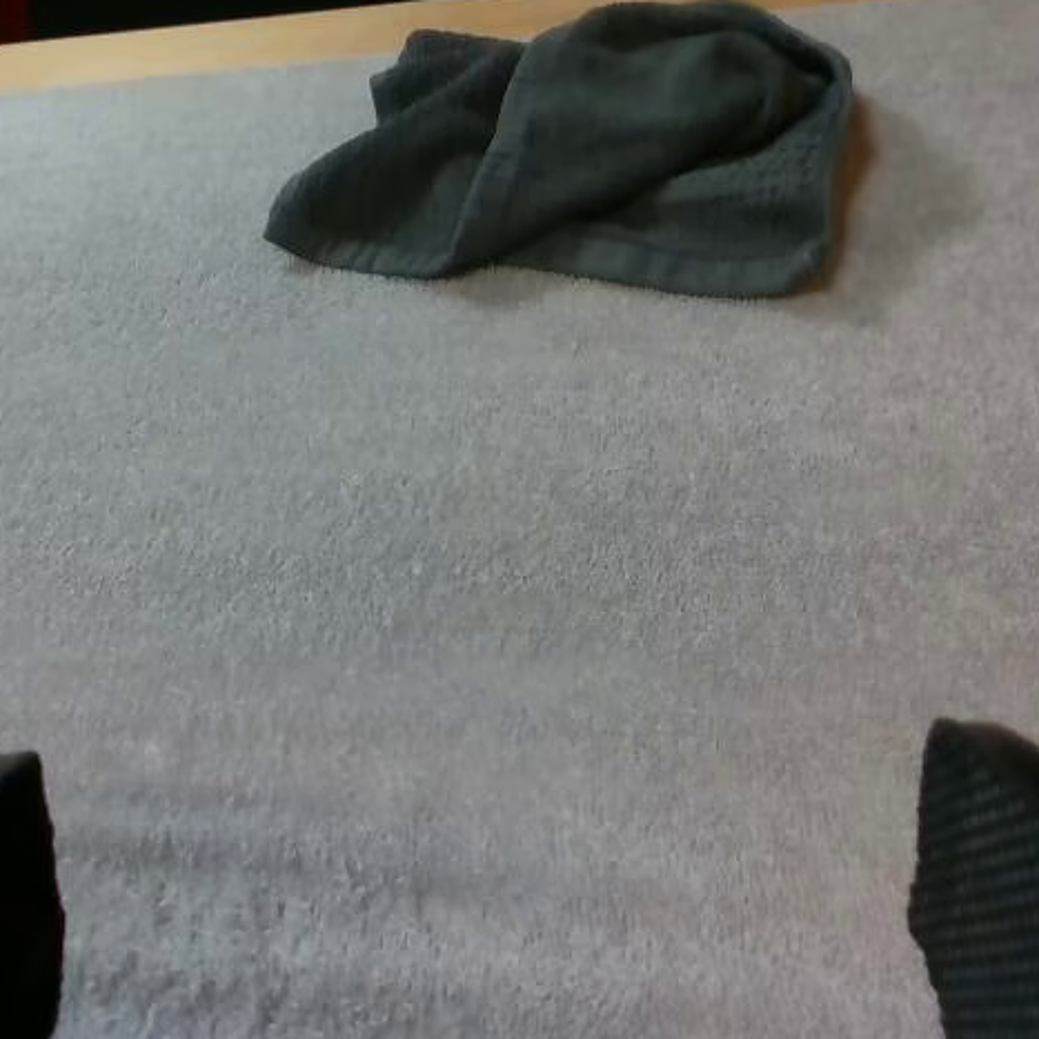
- What's the biggest dimension of the dark grey-green towel? [inches] Tell me briefly.
- The longest side of the dark grey-green towel is approximately 7.5 inches.
- please estimate depth for the dark grey-green towel
[inches] Tell me briefly.
- The distance from the camera to the dark grey-green towel is 21.9 inches.
